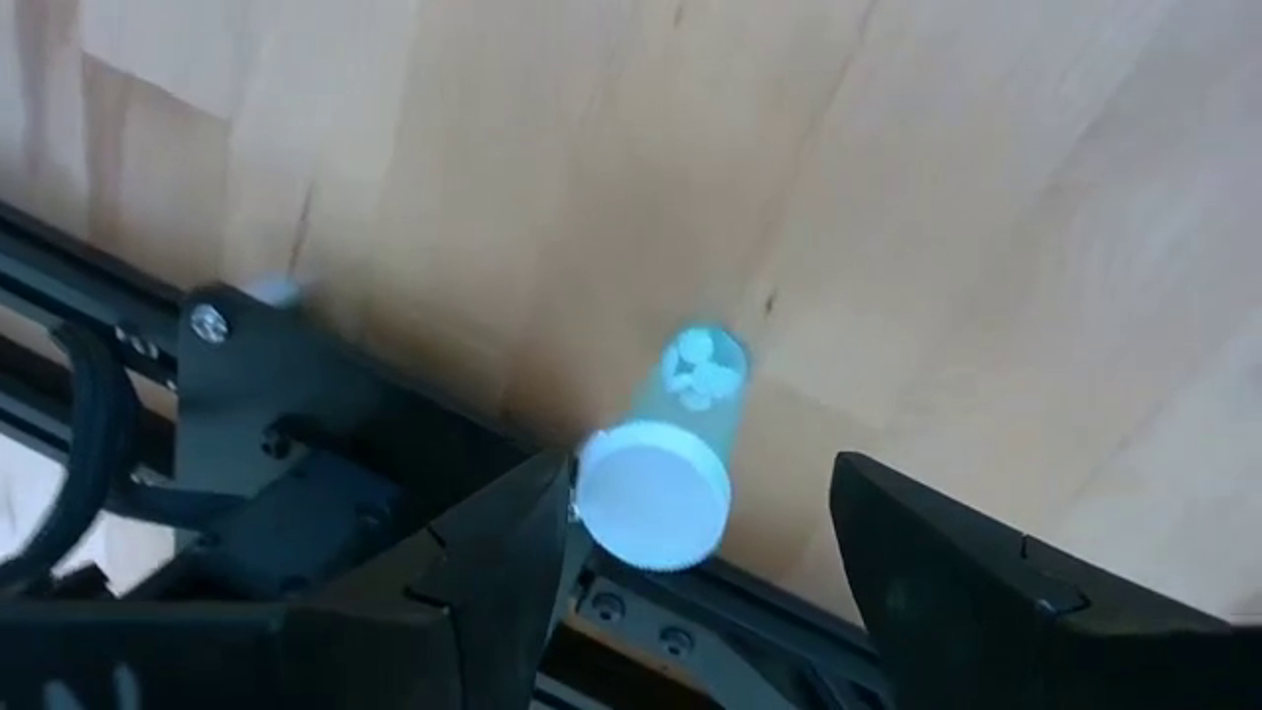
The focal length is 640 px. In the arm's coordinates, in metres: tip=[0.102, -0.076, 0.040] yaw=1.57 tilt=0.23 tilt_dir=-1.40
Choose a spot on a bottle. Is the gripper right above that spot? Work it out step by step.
Bottle: at (671, 464)
Spot straight below the gripper: (696, 472)
Gap right in the image ≈ -0.004 m
Gap up in the image ≈ 0.001 m
Image right, in the arm's axes = (cos(yaw), sin(yaw)) = (cos(1.57), sin(1.57)) = (0.001, 1.000)
Image up, in the arm's axes = (-sin(yaw), cos(yaw)) = (-1.000, 0.001)
Move = gap right * image right + gap up * image up = -0.004 * (0.001, 1.000) + 0.001 * (-1.000, 0.001) = (-0.001, -0.004) m
New position = tip + move = (0.102, -0.076) + (-0.001, -0.004) = (0.101, -0.080) m
Distance to move = sqrt((-0.001)^2 + (-0.004)^2) = 0.004 m
Lined up (within 0.02 m)? 0.004 < 0.02, so yes
